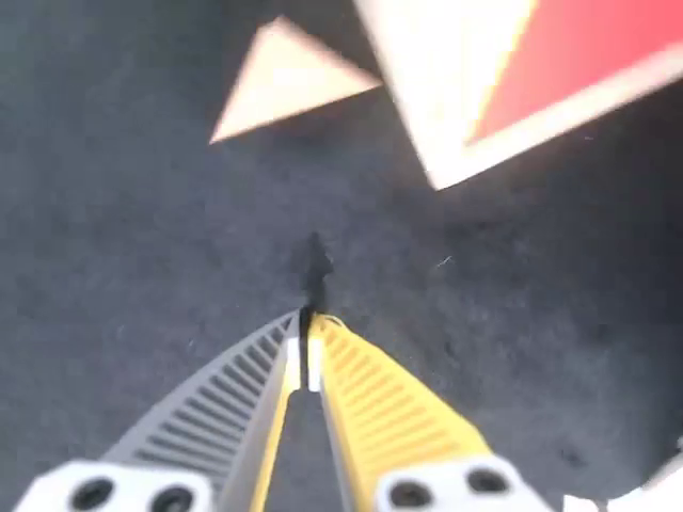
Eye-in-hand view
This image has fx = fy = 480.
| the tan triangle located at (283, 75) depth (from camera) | 138 millimeters |
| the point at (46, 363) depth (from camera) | 180 millimeters |
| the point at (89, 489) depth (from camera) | 71 millimeters |
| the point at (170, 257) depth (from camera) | 162 millimeters |
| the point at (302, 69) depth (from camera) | 138 millimeters |
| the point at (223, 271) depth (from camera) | 166 millimeters |
